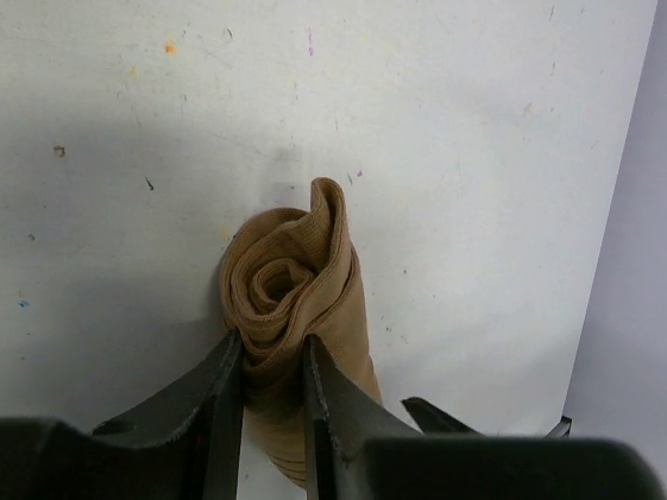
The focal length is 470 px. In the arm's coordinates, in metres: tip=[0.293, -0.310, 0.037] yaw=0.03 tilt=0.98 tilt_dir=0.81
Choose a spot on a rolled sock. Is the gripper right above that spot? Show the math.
Rolled sock: pixel (294, 284)
Going straight down, the gripper lands at: (224, 323)
Offset right in the image ≈ 0.009 m
Offset up in the image ≈ 0.018 m
Image right, in the arm's axes = (cos(yaw), sin(yaw)) = (cos(0.03), sin(0.03)) = (1.000, 0.030)
Image up, in the arm's axes = (-sin(yaw), cos(yaw)) = (-0.030, 1.000)
Move = offset right × image right + offset up × image up = 0.009 × (1.000, 0.030) + 0.018 × (-0.030, 1.000) = (0.008, 0.018) m
Target = tip + move = (0.293, -0.310) + (0.008, 0.018) = (0.301, -0.292) m
Length of the move = √(0.008² + 0.018²) = 0.01970 m
Lined up (within 0.02 m)? 0.01970 < 0.02, so yes
